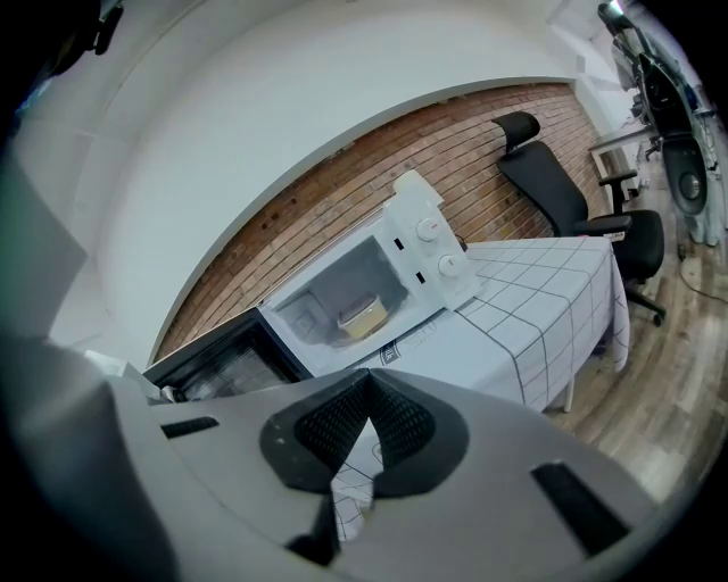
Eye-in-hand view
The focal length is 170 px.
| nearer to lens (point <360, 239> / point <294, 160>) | point <360, 239> |
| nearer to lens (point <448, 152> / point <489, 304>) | point <489, 304> |
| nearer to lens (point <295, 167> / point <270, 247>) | point <295, 167> |
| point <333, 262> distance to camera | 13.1 in |
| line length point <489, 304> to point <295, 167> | 32.2 in |
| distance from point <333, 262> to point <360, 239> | 2.7 in |
